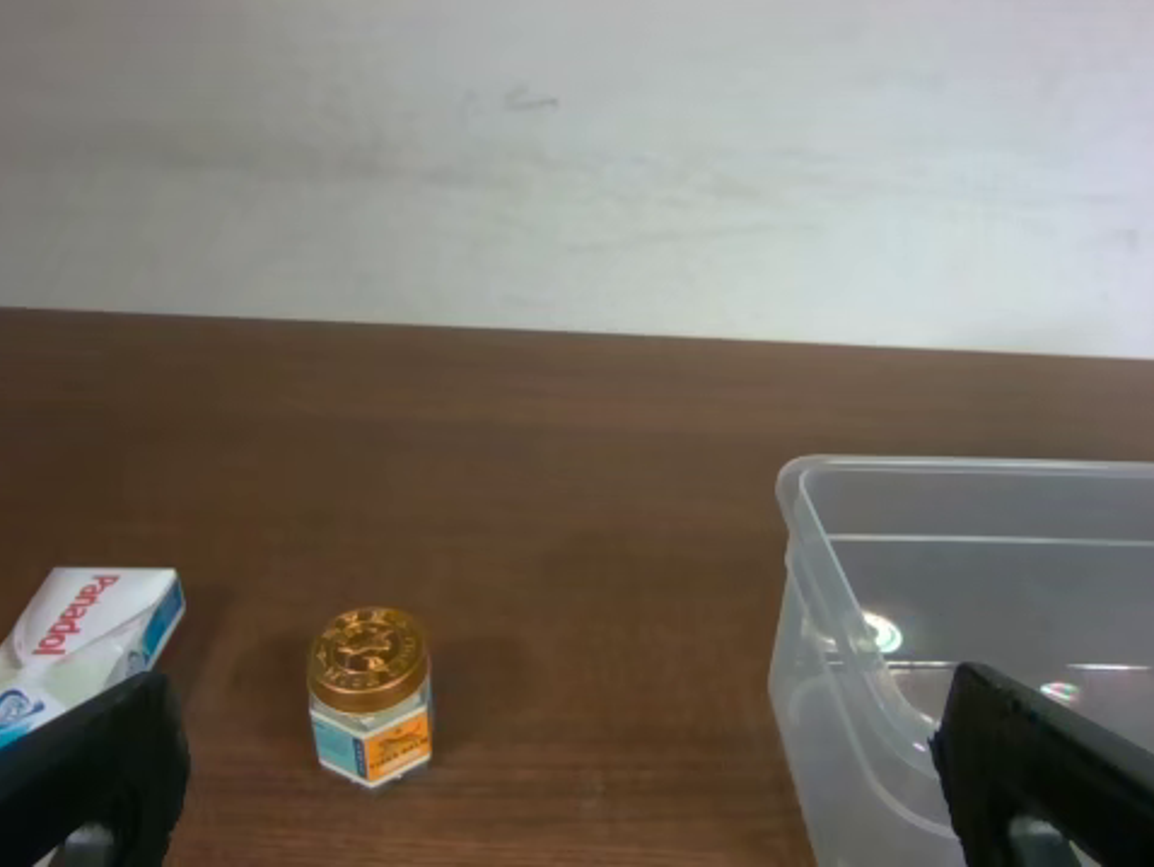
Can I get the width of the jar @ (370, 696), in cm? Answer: 3.8 cm
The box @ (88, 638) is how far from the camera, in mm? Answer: 282 mm
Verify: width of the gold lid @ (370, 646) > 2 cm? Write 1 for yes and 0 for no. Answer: 1
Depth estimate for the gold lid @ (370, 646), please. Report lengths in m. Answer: 0.262 m
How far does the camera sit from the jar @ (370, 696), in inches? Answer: 9.9 in
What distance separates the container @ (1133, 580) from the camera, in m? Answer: 0.308 m
